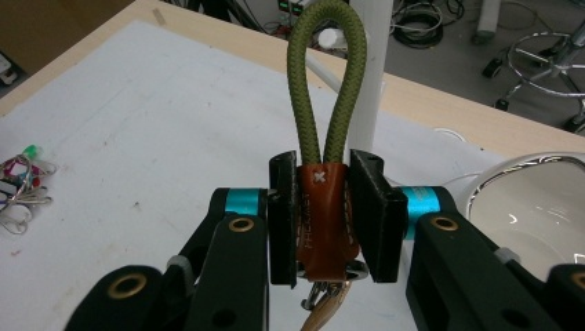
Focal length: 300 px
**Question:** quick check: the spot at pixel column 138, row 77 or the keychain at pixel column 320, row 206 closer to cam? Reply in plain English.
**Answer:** Looking at the spot at pixel column 138, row 77 and the keychain at pixel column 320, row 206, what sits nearer the lens is the keychain at pixel column 320, row 206.

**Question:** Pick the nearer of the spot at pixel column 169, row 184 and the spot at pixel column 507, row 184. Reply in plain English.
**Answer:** Weighing the spot at pixel column 169, row 184 against the spot at pixel column 507, row 184 for camera distance, the nearer is the spot at pixel column 507, row 184.

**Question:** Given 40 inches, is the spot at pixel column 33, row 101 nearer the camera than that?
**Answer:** Yes

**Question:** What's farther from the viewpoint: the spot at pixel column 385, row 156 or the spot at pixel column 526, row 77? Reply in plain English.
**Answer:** Between the spot at pixel column 385, row 156 and the spot at pixel column 526, row 77, the one lying at greater depth is the spot at pixel column 526, row 77.

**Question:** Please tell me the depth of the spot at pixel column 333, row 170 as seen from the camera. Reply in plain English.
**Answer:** The depth of the spot at pixel column 333, row 170 is 3.6 inches.

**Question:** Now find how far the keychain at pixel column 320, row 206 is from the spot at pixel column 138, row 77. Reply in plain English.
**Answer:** The real-world distance between the spot at pixel column 138, row 77 and the keychain at pixel column 320, row 206 is approximately 18.1 inches.

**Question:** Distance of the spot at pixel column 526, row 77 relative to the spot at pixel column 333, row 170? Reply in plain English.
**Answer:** The straight-line distance between the spot at pixel column 333, row 170 and the spot at pixel column 526, row 77 is 48.1 inches.

